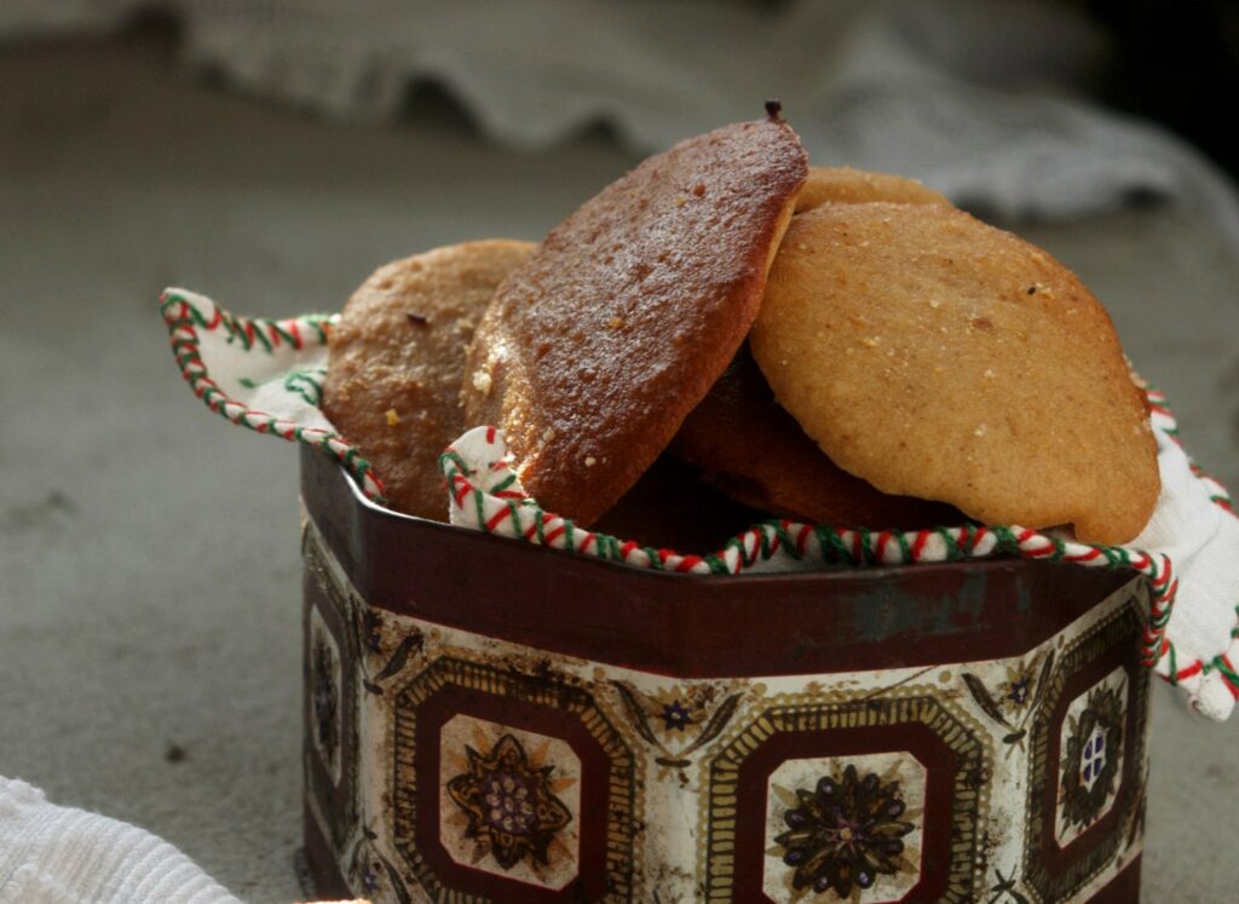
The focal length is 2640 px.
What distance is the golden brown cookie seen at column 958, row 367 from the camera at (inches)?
19.5
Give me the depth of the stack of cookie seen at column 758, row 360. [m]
0.498
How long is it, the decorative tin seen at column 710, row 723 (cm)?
15.8
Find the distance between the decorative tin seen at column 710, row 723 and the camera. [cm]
48.5
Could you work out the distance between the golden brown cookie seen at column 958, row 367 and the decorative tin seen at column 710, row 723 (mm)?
81
